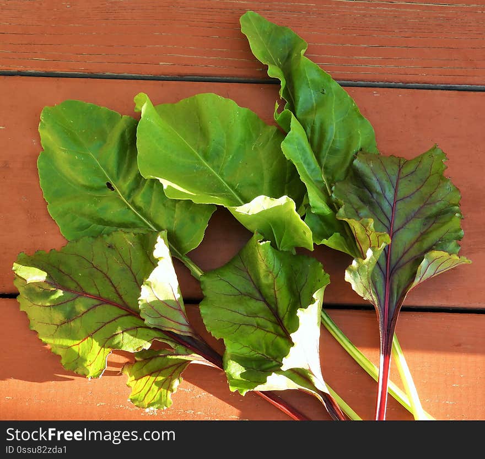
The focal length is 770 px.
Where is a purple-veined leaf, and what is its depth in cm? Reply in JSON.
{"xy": [399, 235], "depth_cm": 51.5}
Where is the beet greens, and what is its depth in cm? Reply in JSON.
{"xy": [268, 193], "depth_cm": 52.3}
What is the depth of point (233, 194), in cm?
52.0
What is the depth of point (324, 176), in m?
0.524
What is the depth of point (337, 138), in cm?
52.6
